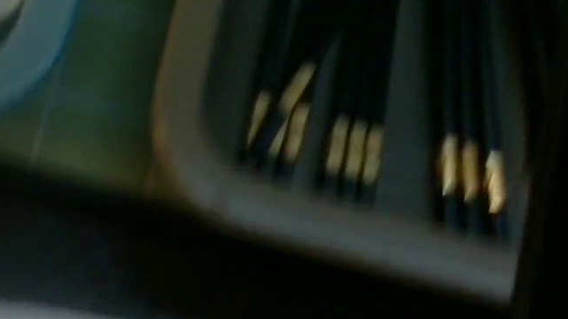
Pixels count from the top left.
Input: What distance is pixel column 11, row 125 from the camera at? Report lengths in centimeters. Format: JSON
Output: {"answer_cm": 30.0}
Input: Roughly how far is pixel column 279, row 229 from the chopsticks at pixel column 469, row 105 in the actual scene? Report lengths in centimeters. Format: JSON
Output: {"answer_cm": 14.0}
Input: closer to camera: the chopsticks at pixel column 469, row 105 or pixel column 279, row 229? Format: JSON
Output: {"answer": "pixel column 279, row 229"}
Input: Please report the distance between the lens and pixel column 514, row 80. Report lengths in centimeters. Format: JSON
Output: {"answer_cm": 33.9}
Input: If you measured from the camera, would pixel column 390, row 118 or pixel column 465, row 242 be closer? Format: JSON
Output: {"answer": "pixel column 465, row 242"}
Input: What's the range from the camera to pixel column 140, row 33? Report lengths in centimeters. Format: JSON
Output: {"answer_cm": 32.7}
